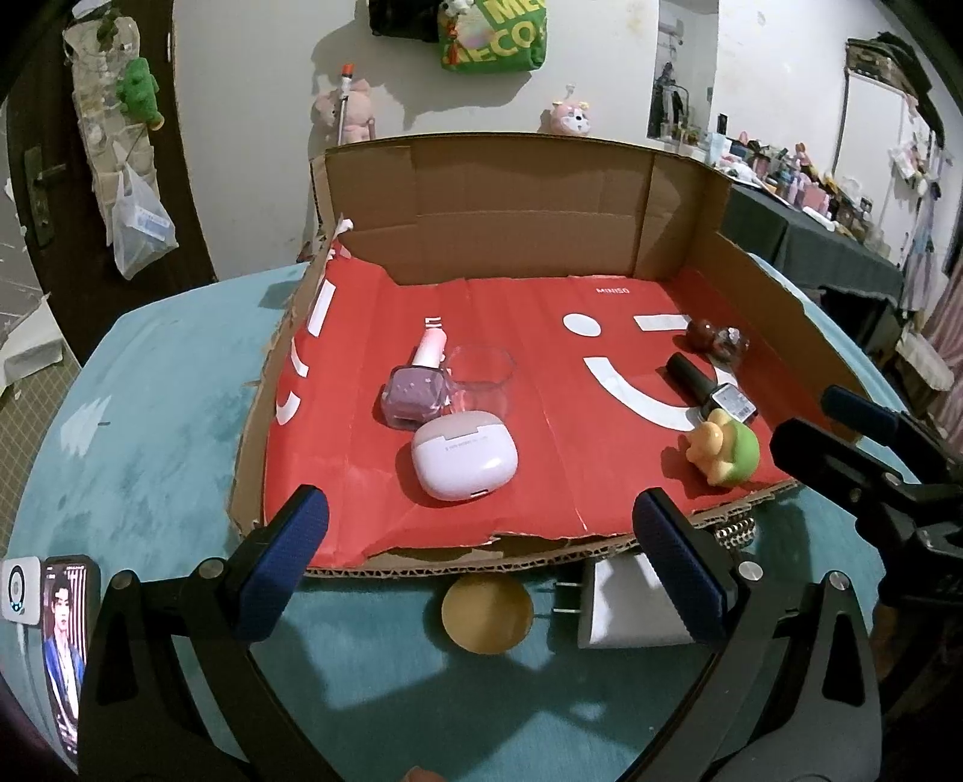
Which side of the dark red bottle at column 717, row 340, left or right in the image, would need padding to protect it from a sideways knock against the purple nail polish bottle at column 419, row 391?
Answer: left
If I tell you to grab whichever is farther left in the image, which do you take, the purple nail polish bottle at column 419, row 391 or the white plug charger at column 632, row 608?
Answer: the purple nail polish bottle
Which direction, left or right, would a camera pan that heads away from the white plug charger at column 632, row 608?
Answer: left
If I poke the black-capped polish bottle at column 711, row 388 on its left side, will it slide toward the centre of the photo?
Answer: no
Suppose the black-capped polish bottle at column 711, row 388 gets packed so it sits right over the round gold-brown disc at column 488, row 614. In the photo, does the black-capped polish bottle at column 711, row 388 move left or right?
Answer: left
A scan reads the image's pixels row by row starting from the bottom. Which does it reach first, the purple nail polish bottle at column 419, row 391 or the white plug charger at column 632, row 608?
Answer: the white plug charger
